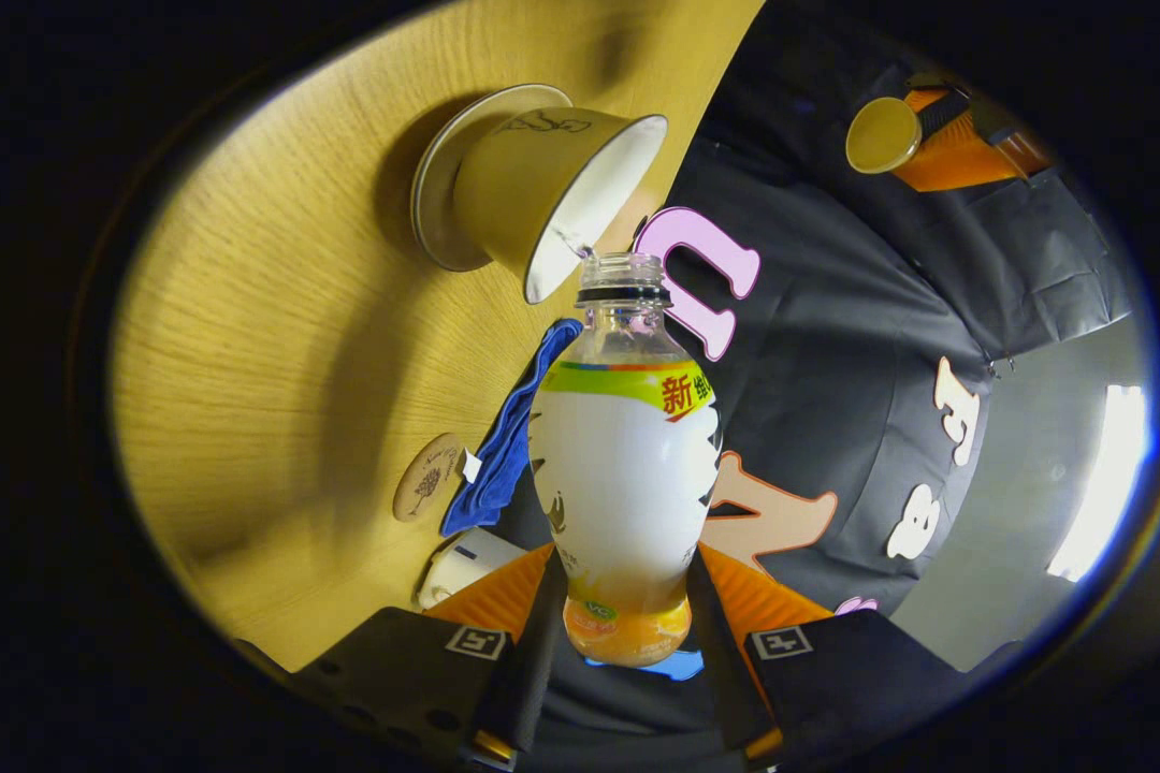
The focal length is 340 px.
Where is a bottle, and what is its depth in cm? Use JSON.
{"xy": [625, 417], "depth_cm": 8.0}
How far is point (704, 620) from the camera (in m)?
0.081
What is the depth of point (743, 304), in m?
0.650
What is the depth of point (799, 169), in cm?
59.5
